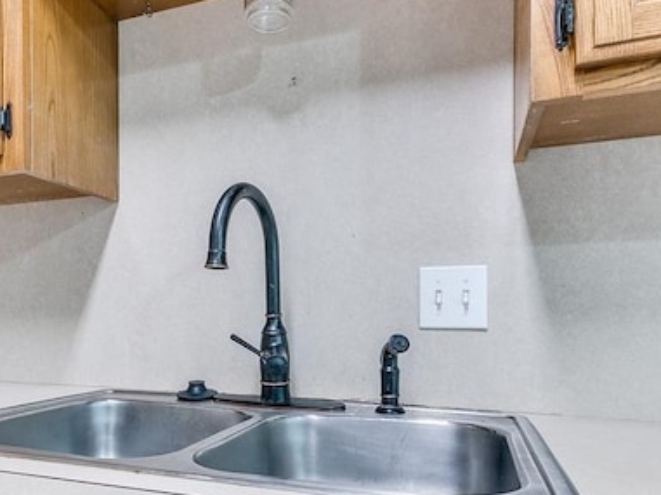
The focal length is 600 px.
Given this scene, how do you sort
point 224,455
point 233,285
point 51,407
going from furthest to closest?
point 233,285 > point 51,407 > point 224,455

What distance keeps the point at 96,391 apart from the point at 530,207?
3.02ft

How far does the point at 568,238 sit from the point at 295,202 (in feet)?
1.59

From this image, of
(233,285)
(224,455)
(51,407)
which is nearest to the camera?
(224,455)

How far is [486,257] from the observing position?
3.62 ft

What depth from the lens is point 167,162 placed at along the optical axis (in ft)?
4.23

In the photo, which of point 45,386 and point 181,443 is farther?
point 45,386

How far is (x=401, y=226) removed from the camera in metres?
1.15

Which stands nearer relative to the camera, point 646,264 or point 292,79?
point 646,264

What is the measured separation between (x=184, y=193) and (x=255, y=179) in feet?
0.54

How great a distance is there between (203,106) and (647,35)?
2.64 ft

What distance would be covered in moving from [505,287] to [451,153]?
255 millimetres

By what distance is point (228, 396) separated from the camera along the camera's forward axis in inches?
45.1

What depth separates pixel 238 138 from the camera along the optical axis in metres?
1.25

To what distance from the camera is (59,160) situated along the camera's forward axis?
1.13 meters

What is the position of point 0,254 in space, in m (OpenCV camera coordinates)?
(-0.80, 0.01, 1.38)

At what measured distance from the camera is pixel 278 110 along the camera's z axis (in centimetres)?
123

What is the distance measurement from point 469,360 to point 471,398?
0.22 feet

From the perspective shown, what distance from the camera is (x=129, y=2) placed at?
127 centimetres

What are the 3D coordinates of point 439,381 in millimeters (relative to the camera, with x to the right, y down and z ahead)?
(192, 242, 1097)

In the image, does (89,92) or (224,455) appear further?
(89,92)

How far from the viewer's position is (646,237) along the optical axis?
1.05 m

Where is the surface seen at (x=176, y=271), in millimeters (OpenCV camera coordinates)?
(-331, 52, 1254)
